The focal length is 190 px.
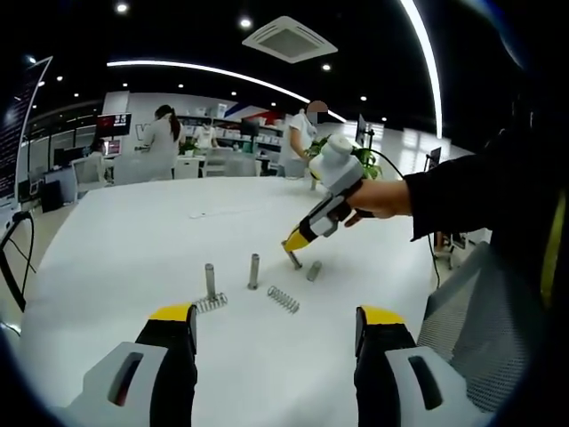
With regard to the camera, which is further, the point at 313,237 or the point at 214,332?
the point at 313,237

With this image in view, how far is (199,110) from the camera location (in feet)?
14.318

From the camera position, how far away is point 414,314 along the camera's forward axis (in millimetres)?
236

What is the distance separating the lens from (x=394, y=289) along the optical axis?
30.5 centimetres

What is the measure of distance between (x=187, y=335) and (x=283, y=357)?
0.148 m

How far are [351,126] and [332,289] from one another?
19.170 feet

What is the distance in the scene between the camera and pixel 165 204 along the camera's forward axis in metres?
0.573

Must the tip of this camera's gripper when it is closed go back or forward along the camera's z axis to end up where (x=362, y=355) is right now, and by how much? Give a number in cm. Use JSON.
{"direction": "back", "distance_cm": 5.0}

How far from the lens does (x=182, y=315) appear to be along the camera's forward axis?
8.5 cm

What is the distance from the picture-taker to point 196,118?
4.369 m

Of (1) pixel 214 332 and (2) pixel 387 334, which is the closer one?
(2) pixel 387 334

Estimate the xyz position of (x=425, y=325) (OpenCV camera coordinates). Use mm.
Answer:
(270, 192, 228)

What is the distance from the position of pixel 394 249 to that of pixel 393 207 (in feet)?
1.032

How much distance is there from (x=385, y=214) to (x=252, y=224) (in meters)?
0.353

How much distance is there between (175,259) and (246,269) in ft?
0.450

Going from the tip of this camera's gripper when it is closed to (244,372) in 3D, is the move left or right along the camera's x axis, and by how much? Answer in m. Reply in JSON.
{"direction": "left", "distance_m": 0.040}

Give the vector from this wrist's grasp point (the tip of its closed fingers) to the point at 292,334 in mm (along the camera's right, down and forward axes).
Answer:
(12, 84, 91)

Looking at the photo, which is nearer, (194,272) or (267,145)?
(194,272)

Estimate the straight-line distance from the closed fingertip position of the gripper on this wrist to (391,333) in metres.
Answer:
0.070

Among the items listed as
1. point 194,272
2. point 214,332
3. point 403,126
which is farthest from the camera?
point 403,126

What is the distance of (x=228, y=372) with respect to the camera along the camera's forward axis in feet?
0.467

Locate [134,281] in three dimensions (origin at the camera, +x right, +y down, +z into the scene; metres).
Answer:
(-0.233, 0.097, 0.225)

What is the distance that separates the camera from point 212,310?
8.67 inches

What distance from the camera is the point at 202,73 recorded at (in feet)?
11.077

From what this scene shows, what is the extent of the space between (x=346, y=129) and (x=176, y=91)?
5.139m

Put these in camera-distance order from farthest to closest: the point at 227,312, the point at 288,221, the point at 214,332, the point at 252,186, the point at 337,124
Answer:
the point at 337,124
the point at 252,186
the point at 288,221
the point at 227,312
the point at 214,332

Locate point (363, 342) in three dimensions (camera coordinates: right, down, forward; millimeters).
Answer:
(42, 60, 73)
